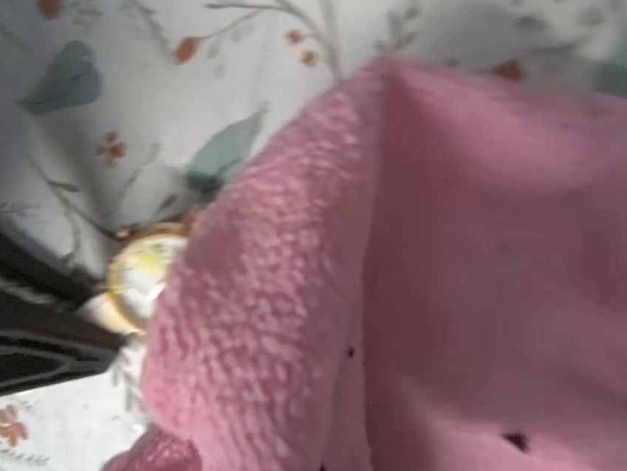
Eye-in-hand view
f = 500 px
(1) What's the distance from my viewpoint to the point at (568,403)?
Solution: The distance from the camera to the point at (568,403) is 117mm.
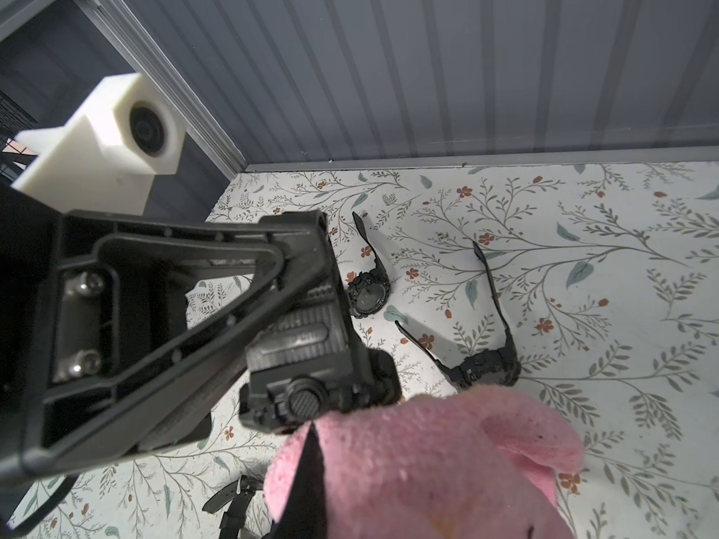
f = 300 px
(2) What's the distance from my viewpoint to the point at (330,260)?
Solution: The distance from the camera to the point at (330,260) is 91mm.
